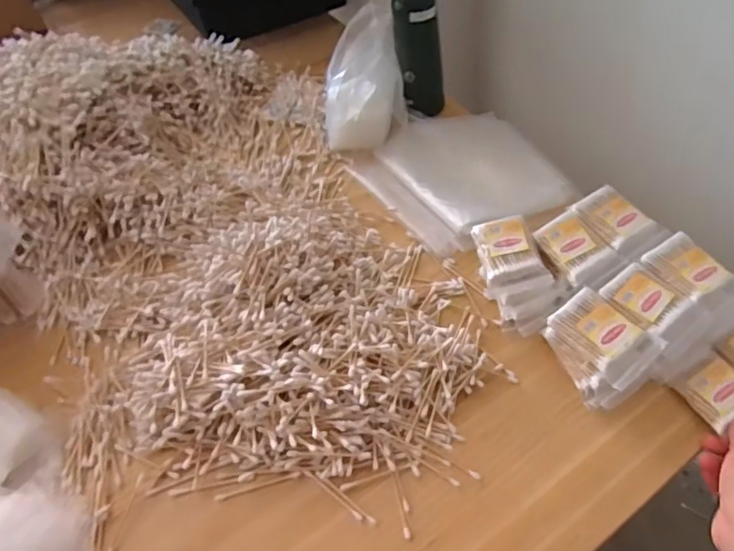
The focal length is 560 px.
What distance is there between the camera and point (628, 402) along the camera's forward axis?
1.579 ft

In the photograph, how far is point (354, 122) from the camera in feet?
2.279

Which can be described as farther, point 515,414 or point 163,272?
point 163,272

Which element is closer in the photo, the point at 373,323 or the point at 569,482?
the point at 569,482

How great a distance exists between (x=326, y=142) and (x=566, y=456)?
0.490m

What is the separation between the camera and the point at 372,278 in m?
0.593

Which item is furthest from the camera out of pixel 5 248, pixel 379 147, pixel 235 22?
pixel 235 22

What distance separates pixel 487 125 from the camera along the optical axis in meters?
0.726

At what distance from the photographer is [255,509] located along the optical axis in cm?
47.7

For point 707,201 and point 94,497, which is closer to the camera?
point 94,497

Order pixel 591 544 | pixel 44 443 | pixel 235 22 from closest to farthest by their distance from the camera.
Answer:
1. pixel 591 544
2. pixel 44 443
3. pixel 235 22

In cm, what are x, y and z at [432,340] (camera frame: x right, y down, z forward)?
(6.2, 6.0, 51.7)

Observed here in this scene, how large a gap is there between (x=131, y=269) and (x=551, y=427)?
463mm

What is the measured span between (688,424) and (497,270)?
219mm

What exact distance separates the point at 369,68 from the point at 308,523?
0.487 meters

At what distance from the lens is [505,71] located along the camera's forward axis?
30.64 inches

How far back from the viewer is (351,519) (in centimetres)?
45.6

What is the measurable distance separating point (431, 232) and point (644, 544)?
571mm

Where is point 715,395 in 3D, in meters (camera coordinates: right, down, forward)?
(0.302, 0.105, 0.445)

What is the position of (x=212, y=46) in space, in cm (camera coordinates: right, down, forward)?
(-21.1, -32.3, 85.3)

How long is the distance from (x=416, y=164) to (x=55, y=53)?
464 millimetres

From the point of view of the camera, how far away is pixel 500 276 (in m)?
0.522

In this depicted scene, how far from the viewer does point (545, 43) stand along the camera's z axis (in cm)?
74.1
